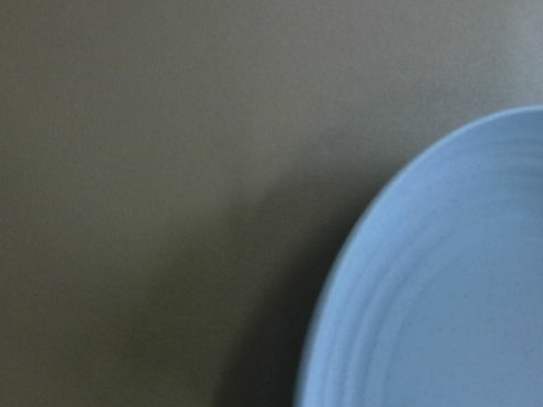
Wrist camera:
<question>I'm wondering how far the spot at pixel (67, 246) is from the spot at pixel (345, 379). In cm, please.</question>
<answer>10.0 cm</answer>
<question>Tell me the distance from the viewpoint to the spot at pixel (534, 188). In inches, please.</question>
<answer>8.3 in</answer>
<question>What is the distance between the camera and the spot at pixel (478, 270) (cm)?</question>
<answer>20.4 cm</answer>
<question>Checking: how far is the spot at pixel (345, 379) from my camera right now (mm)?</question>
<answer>176 mm</answer>
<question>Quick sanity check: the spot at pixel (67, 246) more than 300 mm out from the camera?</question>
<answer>no</answer>
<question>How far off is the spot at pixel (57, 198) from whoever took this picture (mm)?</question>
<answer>159 mm</answer>
